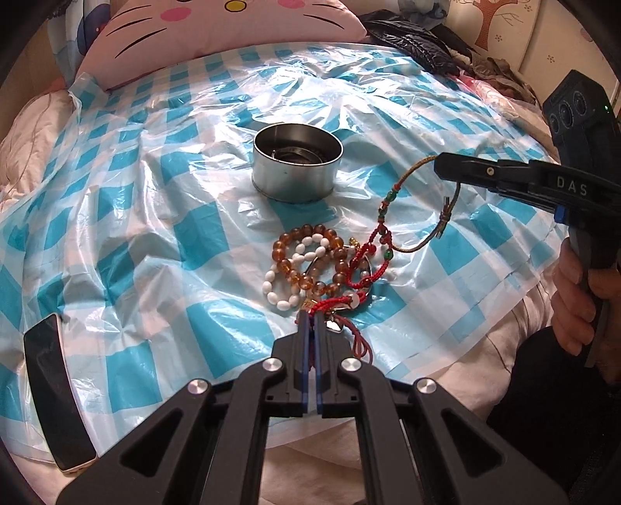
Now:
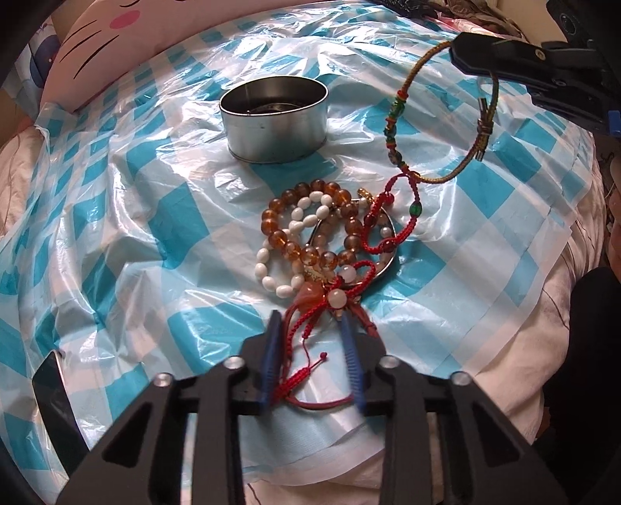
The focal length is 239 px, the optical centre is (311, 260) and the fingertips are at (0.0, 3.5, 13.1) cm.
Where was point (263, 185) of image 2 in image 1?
[276, 219]
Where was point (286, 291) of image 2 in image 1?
[284, 305]
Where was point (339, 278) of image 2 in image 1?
[325, 302]
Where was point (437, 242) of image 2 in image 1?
[402, 287]
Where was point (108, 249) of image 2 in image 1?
[133, 239]
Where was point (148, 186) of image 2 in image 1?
[180, 195]
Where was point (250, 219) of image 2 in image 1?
[263, 245]
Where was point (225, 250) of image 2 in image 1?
[240, 265]
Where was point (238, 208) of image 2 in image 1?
[255, 233]
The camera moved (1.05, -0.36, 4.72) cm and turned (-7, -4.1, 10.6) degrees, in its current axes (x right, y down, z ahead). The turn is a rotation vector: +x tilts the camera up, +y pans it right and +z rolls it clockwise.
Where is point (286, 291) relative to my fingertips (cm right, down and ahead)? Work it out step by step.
In image 1: (284, 305)
Lens distortion: small
Corrected for the turn = (284, 305) rotated by (7, 4.1, -10.6) degrees = (307, 278)
Disparity in x = 307 - 286 = 21 px
Pixels from centre = 307 - 311 = -4 px
Depth = (focal length · move right - pixels from centre · move ahead) / disparity = (239 · 1.05 - (-4) · 4.72) / 21 = (250.95 - (-18.88)) / 21 = 269.83 / 21 = 12.8 cm
Right of the camera = (x - centre x) · depth / focal length = (286 - 311) · 12.8 / 239 = -1.3 cm
Down from the camera = (y - centre y) · depth / focal length = (291 - 260) · 12.8 / 239 = 1.7 cm
Offset = (right, down, depth) - fingertips = (-1.3, 1.7, 12.8) - (0.0, 3.5, 13.1) = (-1.3, -1.8, -0.3) cm
Is that point where the fingertips would close? maybe
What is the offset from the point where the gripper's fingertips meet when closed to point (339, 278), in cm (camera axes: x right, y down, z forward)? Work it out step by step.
In image 1: (325, 302)
Lens distortion: small
Corrected for the turn = (325, 302) rotated by (7, 4.1, -10.6) degrees = (347, 268)
Disparity in y = 268 - 278 = -10 px
Pixels from centre = 268 - 260 = 8 px
Depth = (focal length · move down - pixels from centre · move ahead) / disparity = (239 · (-0.36) - 8 · 4.72) / (-10) = (-86.04 - 37.76) / (-10) = -123.8 / (-10) = 12.4 cm
Right of the camera = (x - centre x) · depth / focal length = (339 - 311) · 12.4 / 239 = 1.5 cm
Down from the camera = (y - centre y) · depth / focal length = (278 - 260) · 12.4 / 239 = 0.9 cm
Offset = (right, down, depth) - fingertips = (1.5, 0.9, 12.4) - (0.0, 3.5, 13.1) = (1.5, -2.6, -0.7) cm
Is that point where the fingertips would close? no
